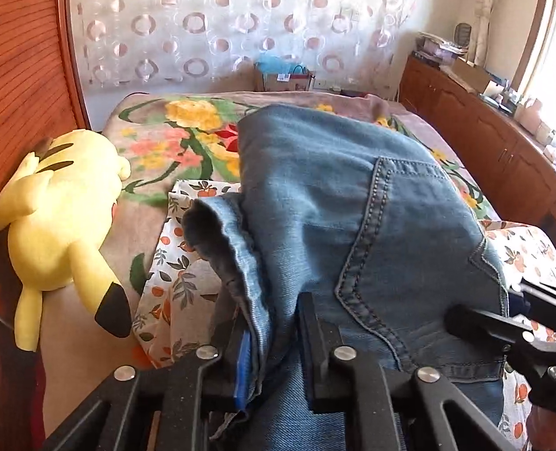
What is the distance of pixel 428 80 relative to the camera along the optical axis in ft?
5.01

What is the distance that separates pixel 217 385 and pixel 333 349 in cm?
3.6

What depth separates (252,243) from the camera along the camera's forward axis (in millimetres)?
121

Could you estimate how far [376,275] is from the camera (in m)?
0.12

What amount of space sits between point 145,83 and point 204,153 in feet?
3.98

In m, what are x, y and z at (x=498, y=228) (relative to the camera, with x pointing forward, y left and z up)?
(0.327, -0.349, -0.001)

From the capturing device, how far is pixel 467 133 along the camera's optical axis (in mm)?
1314

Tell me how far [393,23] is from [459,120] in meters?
0.81

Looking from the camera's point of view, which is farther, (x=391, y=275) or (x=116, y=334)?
(x=116, y=334)

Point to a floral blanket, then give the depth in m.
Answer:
[179, 133], 0.762 m

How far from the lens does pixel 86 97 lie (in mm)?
1351

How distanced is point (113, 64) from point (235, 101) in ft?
3.49

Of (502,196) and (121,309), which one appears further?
(502,196)

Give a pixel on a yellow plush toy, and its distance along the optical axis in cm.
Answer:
(60,213), 32.2 cm

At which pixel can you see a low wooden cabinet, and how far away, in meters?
(506, 160), 1.074 meters

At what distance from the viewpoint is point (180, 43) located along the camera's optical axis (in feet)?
4.30

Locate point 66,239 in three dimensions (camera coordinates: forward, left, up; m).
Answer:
(0.313, 0.313, -0.017)

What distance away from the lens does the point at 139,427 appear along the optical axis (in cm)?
5.0

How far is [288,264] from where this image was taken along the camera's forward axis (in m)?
0.12

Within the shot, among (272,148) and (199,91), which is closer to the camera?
(272,148)
